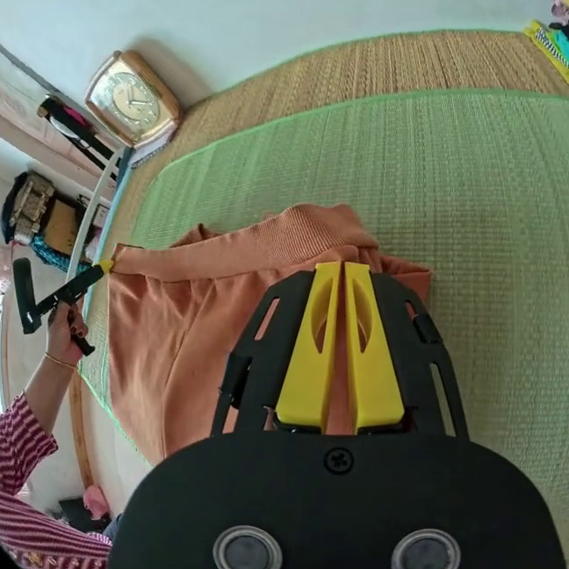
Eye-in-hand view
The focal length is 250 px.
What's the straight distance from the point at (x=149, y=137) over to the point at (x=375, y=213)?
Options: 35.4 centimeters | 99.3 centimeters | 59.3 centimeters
99.3 centimeters
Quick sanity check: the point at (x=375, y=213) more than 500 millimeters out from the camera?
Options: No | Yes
No
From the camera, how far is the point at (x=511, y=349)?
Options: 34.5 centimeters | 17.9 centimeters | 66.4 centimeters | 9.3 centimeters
17.9 centimeters
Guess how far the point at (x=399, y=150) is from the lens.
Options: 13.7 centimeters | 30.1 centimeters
30.1 centimeters
